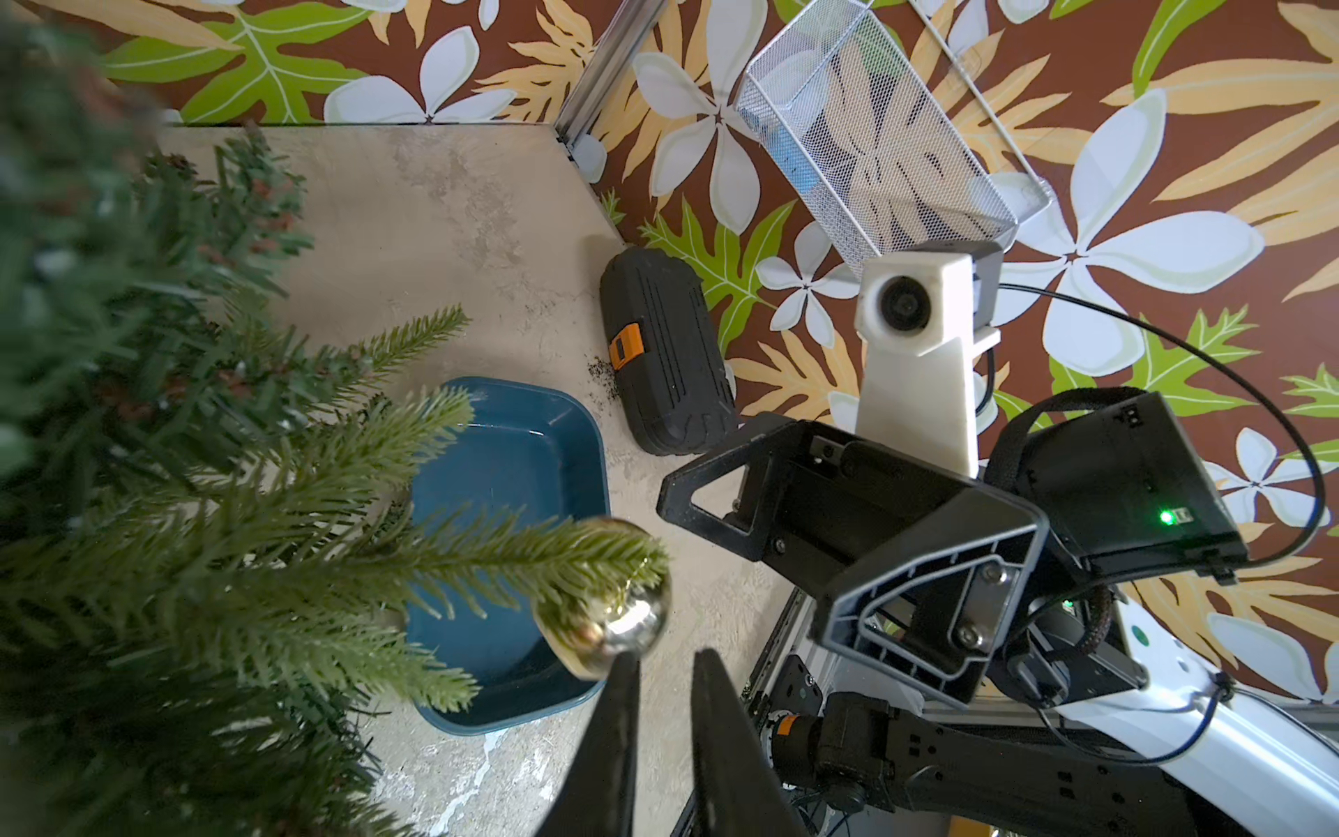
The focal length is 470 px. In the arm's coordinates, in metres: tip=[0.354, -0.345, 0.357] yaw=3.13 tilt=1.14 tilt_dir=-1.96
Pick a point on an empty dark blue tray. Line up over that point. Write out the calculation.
Empty dark blue tray: pixel (507, 448)
Going straight down, the gripper lands at: (358, 704)
Error right in the image ≈ 0.066 m
Error up in the image ≈ 0.203 m
Image right, in the arm's axes = (cos(yaw), sin(yaw)) = (cos(3.13), sin(3.13)) = (-1.000, 0.012)
Image up, in the arm's axes = (-sin(yaw), cos(yaw)) = (-0.012, -1.000)
Move = error right · image right + error up · image up = 0.066 · (-1.000, 0.012) + 0.203 · (-0.012, -1.000) = (-0.068, -0.202) m
Goal = tip + move = (0.354, -0.345) + (-0.068, -0.202) = (0.286, -0.547) m
Distance to move = √((-0.068)² + (-0.202)²) = 0.213 m
Already lined up (within 0.02 m)? 0.213 ≥ 0.02, so no
